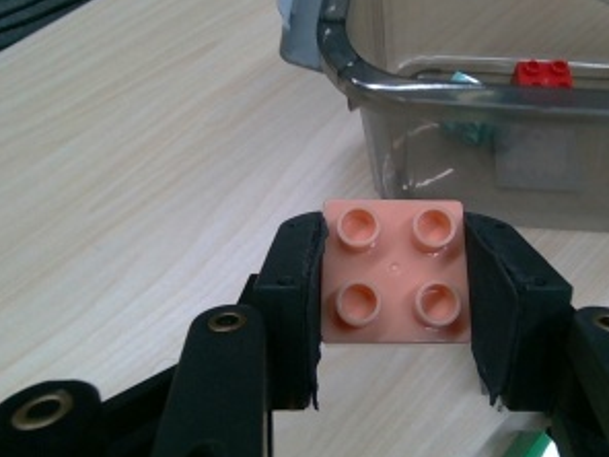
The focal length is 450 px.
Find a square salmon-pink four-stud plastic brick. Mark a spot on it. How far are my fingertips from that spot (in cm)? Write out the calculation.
Where the fingertips would meet: pixel (391, 258), depth: about 11.4 cm
Square salmon-pink four-stud plastic brick: pixel (393, 285), depth: about 10.5 cm
Forward = object depth - fingertip depth = 10.5 - 11.4 = -0.9 cm
Right of the fingertips: about 0.0 cm
Down from the fingertips: about 0.6 cm
Distance = sqrt(forward^2 + right^2 + down^2) = sqrt((-0.9)^2 + 0.0^2 + 0.6^2) = 1.1 cm
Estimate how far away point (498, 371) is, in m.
0.08
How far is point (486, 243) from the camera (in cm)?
9.2
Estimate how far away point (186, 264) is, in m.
0.26
